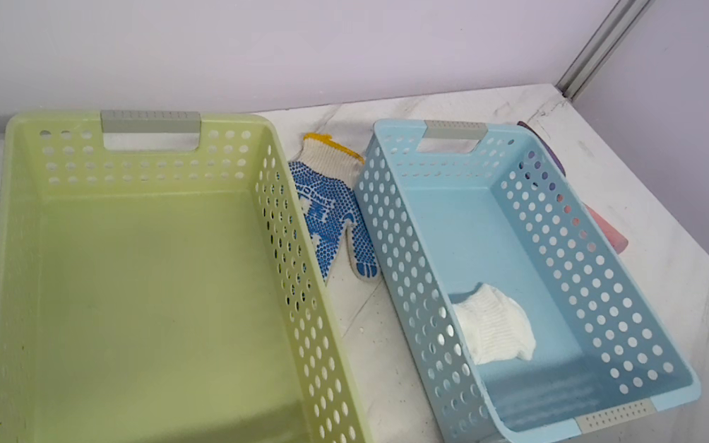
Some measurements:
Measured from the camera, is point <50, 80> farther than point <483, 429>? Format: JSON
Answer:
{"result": true}
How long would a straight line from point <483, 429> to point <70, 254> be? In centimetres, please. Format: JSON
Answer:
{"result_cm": 34}
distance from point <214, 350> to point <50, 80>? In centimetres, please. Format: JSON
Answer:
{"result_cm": 29}
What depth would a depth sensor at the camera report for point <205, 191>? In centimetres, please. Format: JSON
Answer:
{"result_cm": 45}
